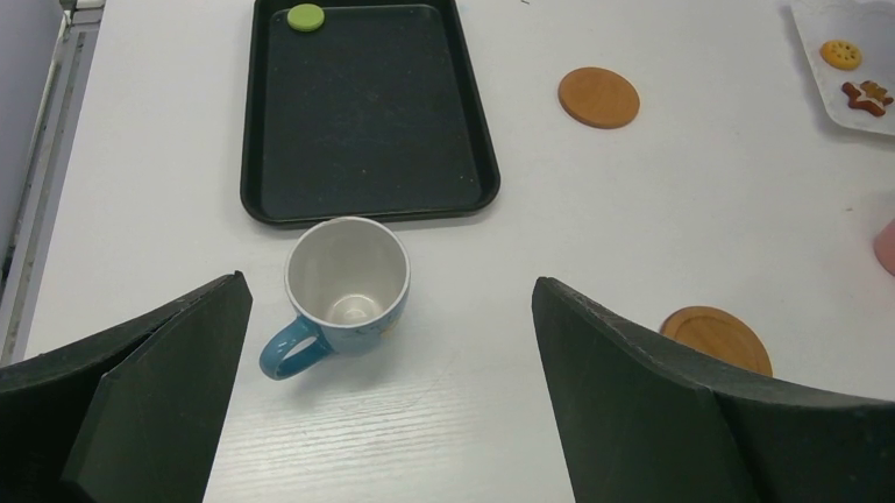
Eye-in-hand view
If you push the cup sideways from its right side, as seen from the camera, does it move away from the gripper or toward the gripper?

Away from the gripper.

If only the gripper can be moved, which way, right or left, should it go in the camera image to line up with the cup?

Left.

